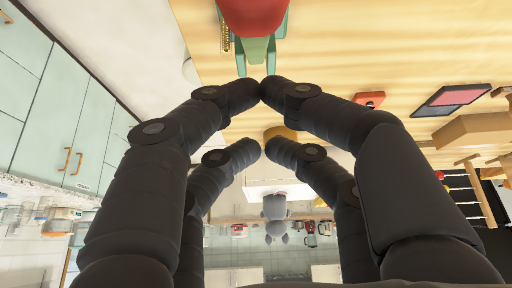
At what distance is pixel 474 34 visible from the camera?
0.416 meters

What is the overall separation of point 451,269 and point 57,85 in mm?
1758

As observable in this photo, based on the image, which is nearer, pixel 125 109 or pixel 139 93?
pixel 139 93

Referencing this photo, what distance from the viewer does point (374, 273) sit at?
0.242ft

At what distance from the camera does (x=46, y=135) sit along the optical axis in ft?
4.098

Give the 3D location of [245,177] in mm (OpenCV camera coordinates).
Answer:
(-38, 122, 877)

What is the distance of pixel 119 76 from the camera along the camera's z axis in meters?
1.765

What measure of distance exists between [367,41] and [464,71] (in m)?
0.266

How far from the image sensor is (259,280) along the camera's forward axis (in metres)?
3.262

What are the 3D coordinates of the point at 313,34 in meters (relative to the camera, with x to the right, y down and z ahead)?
(0.096, -0.182, 0.399)

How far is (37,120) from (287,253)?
3.436 metres

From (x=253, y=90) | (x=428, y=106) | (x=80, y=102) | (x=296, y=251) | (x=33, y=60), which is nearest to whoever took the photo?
(x=253, y=90)

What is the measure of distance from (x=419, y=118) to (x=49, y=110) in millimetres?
1680

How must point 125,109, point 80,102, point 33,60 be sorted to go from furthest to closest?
point 125,109, point 80,102, point 33,60

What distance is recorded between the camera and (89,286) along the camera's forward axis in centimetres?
4.0

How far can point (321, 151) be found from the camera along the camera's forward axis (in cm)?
12.6

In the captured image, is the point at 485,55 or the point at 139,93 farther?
the point at 139,93

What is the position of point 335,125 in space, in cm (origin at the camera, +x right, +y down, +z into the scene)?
(2.8, -0.7, 8.6)

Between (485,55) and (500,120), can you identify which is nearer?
(485,55)

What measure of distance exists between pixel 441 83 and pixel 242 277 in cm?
342.9

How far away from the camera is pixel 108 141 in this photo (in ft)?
5.762

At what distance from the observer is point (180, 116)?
89 mm

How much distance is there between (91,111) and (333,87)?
165.1 centimetres
